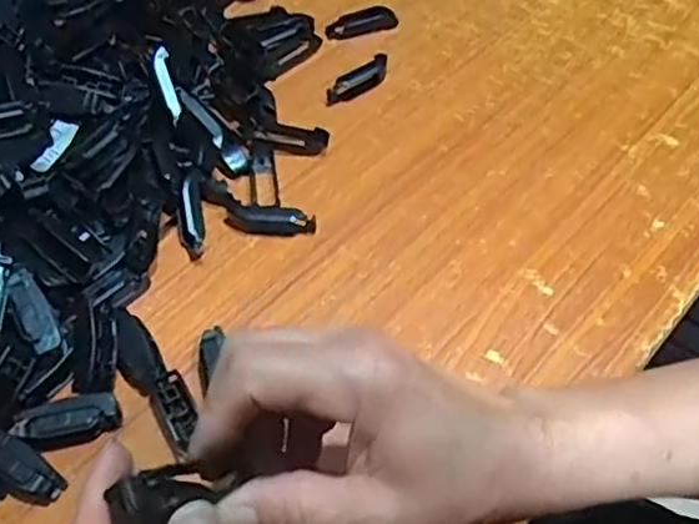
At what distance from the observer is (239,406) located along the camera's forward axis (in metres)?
0.244

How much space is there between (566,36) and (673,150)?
129 mm

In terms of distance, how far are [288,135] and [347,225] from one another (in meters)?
0.083

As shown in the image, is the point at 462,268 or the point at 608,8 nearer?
the point at 462,268

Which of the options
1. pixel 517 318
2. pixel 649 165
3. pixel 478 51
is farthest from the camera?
pixel 478 51

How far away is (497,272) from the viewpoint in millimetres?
423

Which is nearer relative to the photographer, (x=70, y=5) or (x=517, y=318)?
(x=517, y=318)

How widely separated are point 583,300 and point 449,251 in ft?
0.271

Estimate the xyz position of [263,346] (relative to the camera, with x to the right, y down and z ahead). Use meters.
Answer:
(-0.031, 0.030, 0.256)

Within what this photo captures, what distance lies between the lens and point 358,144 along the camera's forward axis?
48.6 centimetres

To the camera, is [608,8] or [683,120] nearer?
[683,120]

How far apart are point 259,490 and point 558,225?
27.0cm

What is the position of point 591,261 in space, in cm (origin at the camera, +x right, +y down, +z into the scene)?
(14.5, 0.0, 42.6)

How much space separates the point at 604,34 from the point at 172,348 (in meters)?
0.397

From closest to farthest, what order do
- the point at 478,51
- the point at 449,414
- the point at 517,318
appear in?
the point at 449,414
the point at 517,318
the point at 478,51

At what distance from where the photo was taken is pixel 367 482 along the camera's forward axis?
248 mm

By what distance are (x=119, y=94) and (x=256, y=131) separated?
90mm

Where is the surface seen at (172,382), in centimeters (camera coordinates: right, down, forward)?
(-9.1, 6.2, 37.2)

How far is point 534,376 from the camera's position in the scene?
38.2 centimetres

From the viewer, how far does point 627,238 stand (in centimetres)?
43.6

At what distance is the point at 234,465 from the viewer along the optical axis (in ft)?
0.883

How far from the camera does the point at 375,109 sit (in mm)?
504

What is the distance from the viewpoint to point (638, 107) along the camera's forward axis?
0.500 metres
